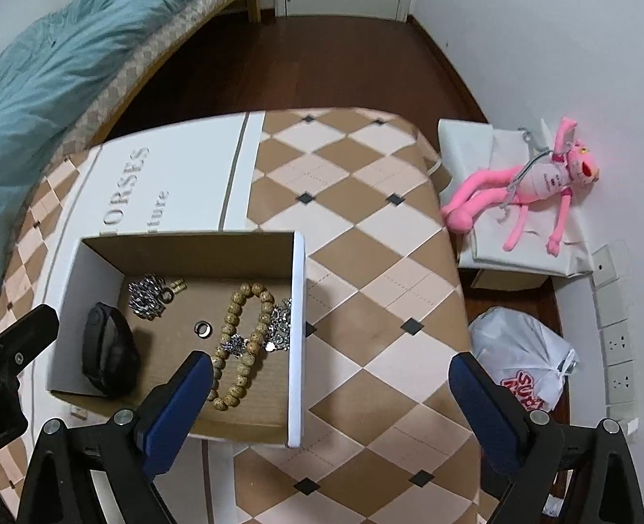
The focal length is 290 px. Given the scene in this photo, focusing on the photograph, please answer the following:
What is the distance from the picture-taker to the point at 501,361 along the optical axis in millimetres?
496

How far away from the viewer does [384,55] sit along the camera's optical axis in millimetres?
1230

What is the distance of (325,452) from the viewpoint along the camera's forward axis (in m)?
0.175

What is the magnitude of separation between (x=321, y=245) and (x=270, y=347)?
0.093 m

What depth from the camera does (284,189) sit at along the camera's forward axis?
10.60 inches

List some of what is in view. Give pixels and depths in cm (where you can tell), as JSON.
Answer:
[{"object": "open cardboard box", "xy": [297, 329], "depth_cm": 14.4}, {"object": "silver chain", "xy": [147, 298]}, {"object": "pink plush toy", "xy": [538, 186], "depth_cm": 51.8}, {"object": "small dark ring", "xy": [202, 329]}, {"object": "wooden bead bracelet", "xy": [242, 343]}, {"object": "white plastic bag", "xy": [524, 358], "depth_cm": 47.0}]

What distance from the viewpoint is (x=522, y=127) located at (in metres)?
0.684

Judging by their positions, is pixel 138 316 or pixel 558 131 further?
pixel 558 131

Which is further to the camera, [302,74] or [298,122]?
[302,74]

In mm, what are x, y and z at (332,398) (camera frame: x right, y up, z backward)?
(7, -96, -193)

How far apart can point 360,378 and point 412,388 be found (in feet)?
0.131

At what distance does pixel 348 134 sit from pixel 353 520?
0.360 meters

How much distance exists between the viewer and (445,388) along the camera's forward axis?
191 mm

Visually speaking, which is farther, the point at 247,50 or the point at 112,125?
the point at 247,50

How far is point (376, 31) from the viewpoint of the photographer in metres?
1.404

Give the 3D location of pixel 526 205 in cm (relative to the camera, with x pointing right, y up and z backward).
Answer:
(49.6, 14.2, -58.1)

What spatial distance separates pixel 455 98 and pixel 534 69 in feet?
1.839

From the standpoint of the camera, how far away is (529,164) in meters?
0.529
